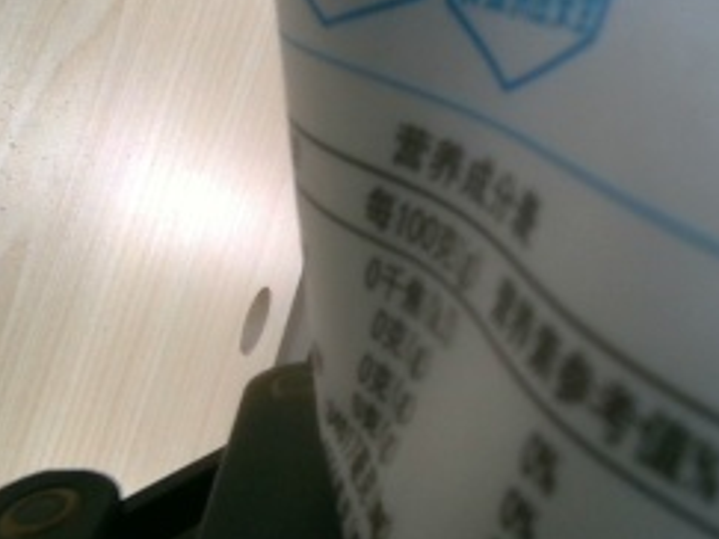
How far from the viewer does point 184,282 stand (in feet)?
1.114

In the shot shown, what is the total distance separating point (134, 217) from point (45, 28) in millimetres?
92

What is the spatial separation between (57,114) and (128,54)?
0.128 ft

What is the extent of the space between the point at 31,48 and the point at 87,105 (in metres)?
0.032

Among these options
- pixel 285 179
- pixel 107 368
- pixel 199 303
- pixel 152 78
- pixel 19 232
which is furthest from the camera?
pixel 285 179

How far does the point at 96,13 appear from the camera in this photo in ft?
0.692

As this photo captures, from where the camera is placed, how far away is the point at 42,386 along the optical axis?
9.66 inches

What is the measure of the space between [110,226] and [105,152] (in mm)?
31

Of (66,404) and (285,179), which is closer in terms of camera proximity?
(66,404)

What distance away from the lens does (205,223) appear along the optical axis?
34.2cm

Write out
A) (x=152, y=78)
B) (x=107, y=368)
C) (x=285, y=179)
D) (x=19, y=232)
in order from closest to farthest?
(x=19, y=232), (x=152, y=78), (x=107, y=368), (x=285, y=179)

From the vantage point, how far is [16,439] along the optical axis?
0.786 ft

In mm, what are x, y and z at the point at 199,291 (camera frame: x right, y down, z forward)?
(-83, 11, 360)

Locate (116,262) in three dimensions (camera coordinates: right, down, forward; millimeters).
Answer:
(-94, -3, 269)

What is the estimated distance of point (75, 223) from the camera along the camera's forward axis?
23.5 centimetres

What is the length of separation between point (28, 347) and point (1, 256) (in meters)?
0.040

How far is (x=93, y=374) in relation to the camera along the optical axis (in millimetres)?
277

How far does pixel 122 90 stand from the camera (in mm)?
237

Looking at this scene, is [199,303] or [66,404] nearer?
[66,404]

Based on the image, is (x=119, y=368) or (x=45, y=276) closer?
(x=45, y=276)

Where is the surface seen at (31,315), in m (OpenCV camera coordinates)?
(-0.105, 0.014, 0.227)

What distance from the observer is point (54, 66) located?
0.660 ft

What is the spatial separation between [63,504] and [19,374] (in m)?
0.173
